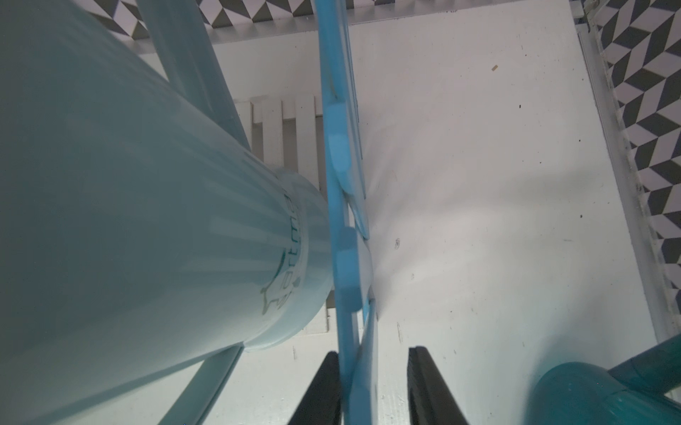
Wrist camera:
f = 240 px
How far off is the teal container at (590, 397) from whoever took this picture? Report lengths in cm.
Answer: Around 16.8 cm.
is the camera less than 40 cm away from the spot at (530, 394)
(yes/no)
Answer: yes
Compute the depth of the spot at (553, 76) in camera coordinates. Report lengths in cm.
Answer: It's roughly 25.9 cm from the lens.
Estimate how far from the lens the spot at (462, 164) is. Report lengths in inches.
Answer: I'd say 9.7 in.
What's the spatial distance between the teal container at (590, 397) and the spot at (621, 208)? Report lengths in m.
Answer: I'd say 0.174 m.
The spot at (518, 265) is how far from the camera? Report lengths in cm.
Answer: Estimated at 22.8 cm.
